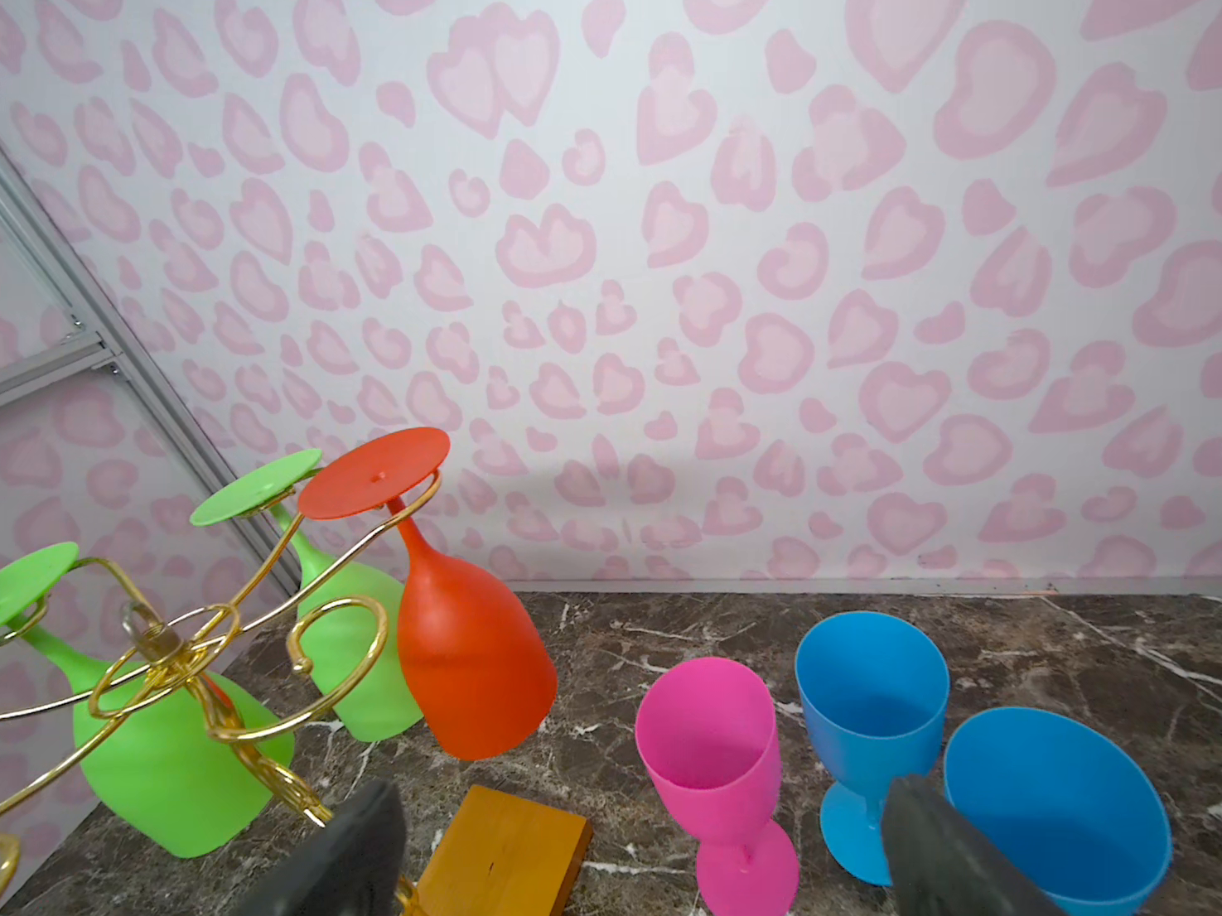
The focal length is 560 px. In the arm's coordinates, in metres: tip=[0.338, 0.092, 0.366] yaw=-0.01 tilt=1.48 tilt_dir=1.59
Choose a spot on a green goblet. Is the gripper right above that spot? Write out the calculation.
Green goblet: at (375, 711)
Spot straight below the gripper: below the picture
Gap right in the picture ≈ -0.214 m
Gap up in the picture ≈ 0.179 m
Picture right, in the arm's axes = (cos(yaw), sin(yaw)) = (cos(-0.01), sin(-0.01)) = (1.000, -0.010)
Picture up, in the arm's axes = (-sin(yaw), cos(yaw)) = (0.010, 1.000)
Move = gap right · picture right + gap up · picture up = -0.214 · (1.000, -0.010) + 0.179 · (0.010, 1.000) = (-0.212, 0.181) m
Goal = tip + move = (0.338, 0.092) + (-0.212, 0.181) = (0.126, 0.273) m
Length of the move = √((-0.212)² + 0.181²) = 0.279 m
Lined up (within 0.02 m)? 0.279 ≥ 0.02, so no
